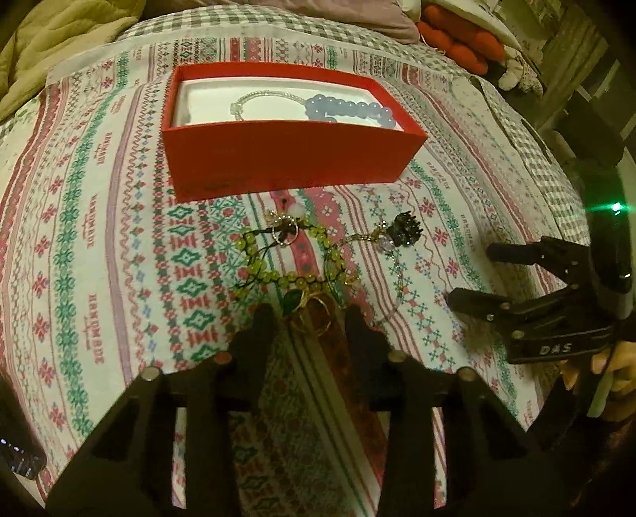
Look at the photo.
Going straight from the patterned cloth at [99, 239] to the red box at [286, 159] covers 12.8 centimetres.
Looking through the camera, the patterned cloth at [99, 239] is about 11.1 centimetres away.
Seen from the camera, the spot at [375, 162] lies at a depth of 16.9 centimetres.
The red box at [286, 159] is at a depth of 13.9 centimetres.
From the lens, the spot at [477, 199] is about 22.6 centimetres away.
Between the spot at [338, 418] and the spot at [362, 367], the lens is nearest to the spot at [362, 367].
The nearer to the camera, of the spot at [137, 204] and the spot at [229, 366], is the spot at [229, 366].
